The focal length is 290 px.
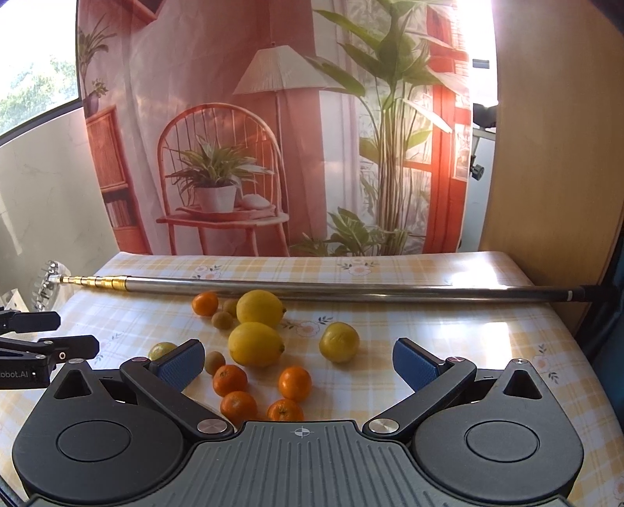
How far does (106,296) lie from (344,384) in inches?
18.70

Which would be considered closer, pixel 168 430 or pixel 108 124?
pixel 168 430

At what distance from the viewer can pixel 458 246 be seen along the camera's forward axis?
749 millimetres

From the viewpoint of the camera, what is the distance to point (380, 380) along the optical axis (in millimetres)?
308

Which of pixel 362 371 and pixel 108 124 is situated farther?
pixel 108 124

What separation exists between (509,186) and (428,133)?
0.25m

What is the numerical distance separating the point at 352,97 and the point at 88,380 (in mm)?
738

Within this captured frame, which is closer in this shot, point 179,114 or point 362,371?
point 362,371

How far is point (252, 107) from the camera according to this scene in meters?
0.67

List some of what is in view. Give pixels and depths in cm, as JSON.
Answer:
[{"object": "telescopic metal pole", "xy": [351, 291], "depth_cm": 41.6}]

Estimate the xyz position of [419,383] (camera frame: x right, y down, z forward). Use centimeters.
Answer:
(4.8, 4.4, 10.4)

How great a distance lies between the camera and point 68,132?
86.7 cm

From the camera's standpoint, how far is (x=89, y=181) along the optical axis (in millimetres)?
1029

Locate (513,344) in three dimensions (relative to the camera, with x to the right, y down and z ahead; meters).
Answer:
(0.292, 0.097, 0.311)

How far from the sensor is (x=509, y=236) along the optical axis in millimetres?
512

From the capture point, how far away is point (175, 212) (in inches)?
35.43

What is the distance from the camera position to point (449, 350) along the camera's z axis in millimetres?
327

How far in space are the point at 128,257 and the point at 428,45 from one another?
0.90 m
